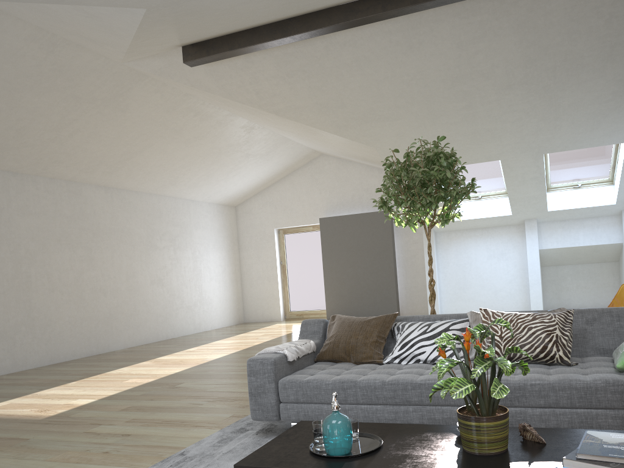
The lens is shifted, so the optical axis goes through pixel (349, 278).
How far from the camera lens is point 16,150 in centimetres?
711

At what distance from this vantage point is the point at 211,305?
1171 centimetres

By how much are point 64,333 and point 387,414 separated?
6810mm

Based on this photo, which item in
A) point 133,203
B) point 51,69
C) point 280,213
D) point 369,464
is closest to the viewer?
point 369,464

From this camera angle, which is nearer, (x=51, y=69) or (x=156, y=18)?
(x=156, y=18)

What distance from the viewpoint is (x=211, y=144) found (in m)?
9.31

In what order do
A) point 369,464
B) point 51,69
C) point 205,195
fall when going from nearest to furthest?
point 369,464 < point 51,69 < point 205,195

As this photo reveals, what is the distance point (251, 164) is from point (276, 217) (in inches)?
72.7

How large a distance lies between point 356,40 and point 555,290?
6.65 metres

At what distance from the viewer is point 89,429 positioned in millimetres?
4057

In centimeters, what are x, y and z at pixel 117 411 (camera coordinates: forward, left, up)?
(457, 196, -112)

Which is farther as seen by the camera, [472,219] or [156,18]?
[472,219]

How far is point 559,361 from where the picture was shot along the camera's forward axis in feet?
10.1

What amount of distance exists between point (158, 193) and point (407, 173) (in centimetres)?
744

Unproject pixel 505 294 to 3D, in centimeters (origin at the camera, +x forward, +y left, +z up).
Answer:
(995, -287, -28)

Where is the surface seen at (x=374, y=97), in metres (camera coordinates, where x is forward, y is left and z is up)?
(6.71, -0.31, 2.25)

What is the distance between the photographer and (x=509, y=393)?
2.83 meters

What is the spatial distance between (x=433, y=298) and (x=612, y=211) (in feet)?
20.8

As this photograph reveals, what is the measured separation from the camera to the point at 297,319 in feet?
41.4

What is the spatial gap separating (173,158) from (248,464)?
318 inches

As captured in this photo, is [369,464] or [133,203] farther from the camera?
[133,203]

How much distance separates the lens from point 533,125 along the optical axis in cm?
704

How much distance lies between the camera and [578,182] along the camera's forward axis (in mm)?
9051
